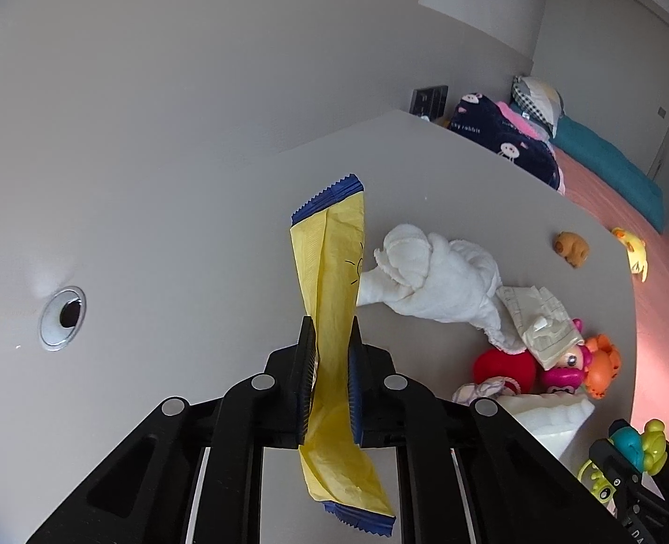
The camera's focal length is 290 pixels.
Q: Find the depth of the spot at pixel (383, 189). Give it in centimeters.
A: approx. 29.7 cm
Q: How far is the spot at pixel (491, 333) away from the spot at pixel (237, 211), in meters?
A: approx. 0.233 m
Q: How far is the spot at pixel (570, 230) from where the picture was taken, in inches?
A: approx. 11.6 in
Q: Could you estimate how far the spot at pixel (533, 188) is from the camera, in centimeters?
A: approx. 35.1 cm
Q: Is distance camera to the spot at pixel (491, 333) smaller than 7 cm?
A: no
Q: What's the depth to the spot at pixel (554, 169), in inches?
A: approx. 19.3 in
